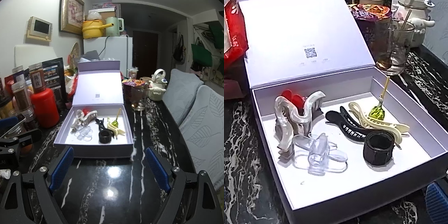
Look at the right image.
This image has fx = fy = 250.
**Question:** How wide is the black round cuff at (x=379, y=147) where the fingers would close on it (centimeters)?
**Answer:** 4.0 centimeters, roughly.

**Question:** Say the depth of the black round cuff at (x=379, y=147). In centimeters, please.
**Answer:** The camera is 35.6 centimeters from the black round cuff at (x=379, y=147).

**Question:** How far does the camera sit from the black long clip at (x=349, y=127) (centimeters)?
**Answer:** The depth is 37.2 centimeters.

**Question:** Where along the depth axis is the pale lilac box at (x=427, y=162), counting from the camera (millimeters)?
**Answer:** About 269 millimeters.

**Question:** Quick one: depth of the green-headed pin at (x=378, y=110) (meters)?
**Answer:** 0.391 meters or so.

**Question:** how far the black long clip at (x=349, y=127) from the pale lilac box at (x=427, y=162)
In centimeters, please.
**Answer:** ~13.6 centimeters

